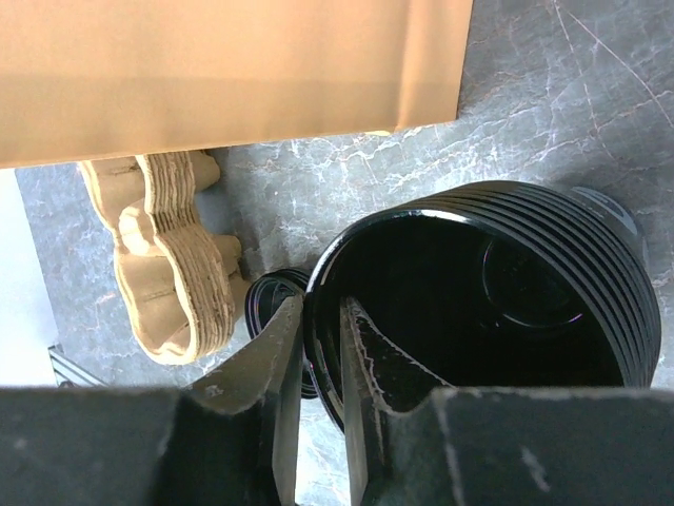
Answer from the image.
what depth is the point at (356, 358) at
1. 0.093 m
2. 0.050 m
3. 0.027 m
1.
From this vantage point, how far off is the point at (0, 117)?
1. 0.087 m
2. 0.044 m
3. 0.022 m
4. 0.174 m
1.
Tell me how far into the scene the point at (468, 114) sits, measured from the camera.
1. 0.368 m
2. 0.151 m
3. 0.236 m
4. 0.097 m
3.
Judging from the image, how far is the point at (0, 117) from the point at (211, 269)?
1. 0.119 m
2. 0.250 m
2.
Farther one, the point at (468, 131) or the point at (588, 299)?
1. the point at (588, 299)
2. the point at (468, 131)
2.
